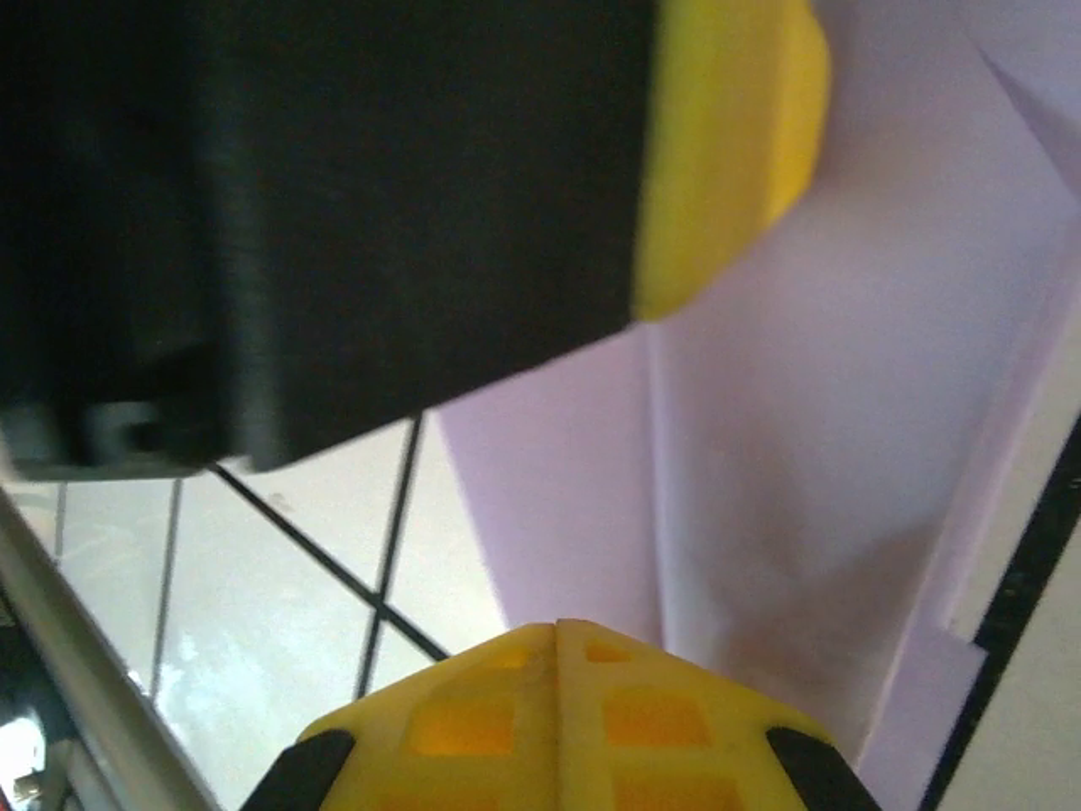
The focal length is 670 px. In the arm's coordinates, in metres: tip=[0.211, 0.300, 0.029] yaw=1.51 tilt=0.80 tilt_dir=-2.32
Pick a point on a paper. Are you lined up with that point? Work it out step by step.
Paper: at (796, 438)
Where the gripper would land if lowered straight down: (624, 626)
Offset right in the picture: about 0.028 m
Offset up in the picture: about 0.030 m
Picture right, in the arm's axes = (cos(yaw), sin(yaw)) = (cos(1.51), sin(1.51)) = (0.061, 0.998)
Picture up, in the arm's axes = (-sin(yaw), cos(yaw)) = (-0.998, 0.061)
Move = offset right * picture right + offset up * picture up = 0.028 * (0.061, 0.998) + 0.030 * (-0.998, 0.061) = (-0.028, 0.030) m
New position = tip + move = (0.211, 0.300) + (-0.028, 0.030) = (0.183, 0.330) m
Distance to move = sqrt((-0.028)^2 + 0.030^2) = 0.041 m
Lined up (within 0.02 m)? 0.041 >= 0.02, so no
